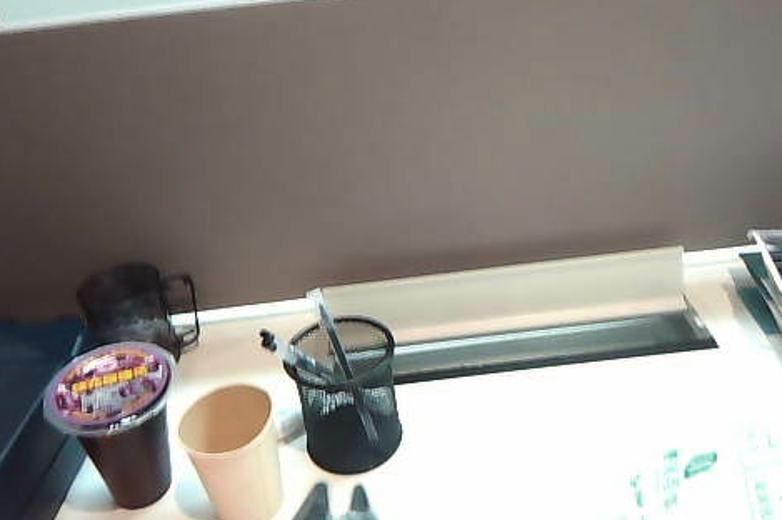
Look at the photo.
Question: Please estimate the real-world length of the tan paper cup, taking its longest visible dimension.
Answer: 10.8 centimetres

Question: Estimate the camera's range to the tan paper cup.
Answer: 53.4 centimetres

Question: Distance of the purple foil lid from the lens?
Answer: 54.8 centimetres

